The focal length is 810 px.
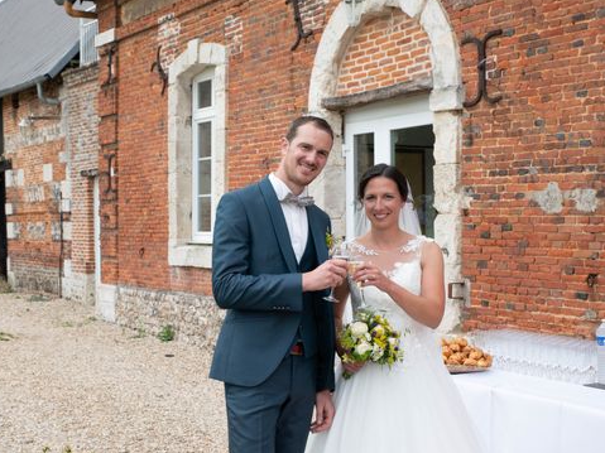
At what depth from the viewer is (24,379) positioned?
7.98 meters

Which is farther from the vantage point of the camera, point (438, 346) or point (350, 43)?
point (350, 43)

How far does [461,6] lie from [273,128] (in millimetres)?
2696

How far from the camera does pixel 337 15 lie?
7541mm

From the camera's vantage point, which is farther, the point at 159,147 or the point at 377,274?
the point at 159,147

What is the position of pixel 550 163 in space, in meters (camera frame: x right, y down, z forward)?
(1.72, -0.44, 5.73)

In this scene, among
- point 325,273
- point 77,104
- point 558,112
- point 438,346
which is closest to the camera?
point 325,273

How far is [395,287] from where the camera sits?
307cm

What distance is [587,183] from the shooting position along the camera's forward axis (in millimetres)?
5501

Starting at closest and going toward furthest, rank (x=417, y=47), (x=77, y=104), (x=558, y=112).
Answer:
(x=558, y=112), (x=417, y=47), (x=77, y=104)

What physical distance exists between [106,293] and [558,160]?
25.4 ft

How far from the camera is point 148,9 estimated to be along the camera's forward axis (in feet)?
34.9

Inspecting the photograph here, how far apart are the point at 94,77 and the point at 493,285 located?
909cm

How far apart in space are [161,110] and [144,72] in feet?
2.37

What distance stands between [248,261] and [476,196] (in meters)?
3.74

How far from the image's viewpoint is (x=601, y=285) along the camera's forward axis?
17.8 ft

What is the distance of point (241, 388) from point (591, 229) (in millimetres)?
3482

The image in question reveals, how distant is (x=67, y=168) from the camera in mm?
14189

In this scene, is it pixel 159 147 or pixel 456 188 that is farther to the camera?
pixel 159 147

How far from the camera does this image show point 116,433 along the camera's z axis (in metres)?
5.99

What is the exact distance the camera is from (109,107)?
11522 mm

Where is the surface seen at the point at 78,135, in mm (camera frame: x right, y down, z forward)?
(-3830, -1559, 13792)

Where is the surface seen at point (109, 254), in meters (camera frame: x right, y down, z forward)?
(-2.78, 0.40, 11.56)
